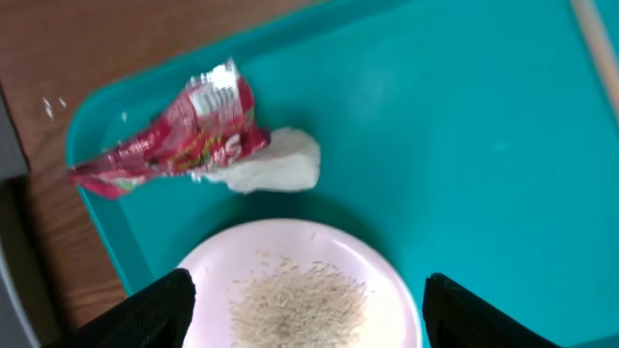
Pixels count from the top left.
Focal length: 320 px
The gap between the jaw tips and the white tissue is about 10 cm.
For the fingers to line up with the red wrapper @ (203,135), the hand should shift 6 cm to the left.
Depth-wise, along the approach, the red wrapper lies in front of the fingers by 11 cm.
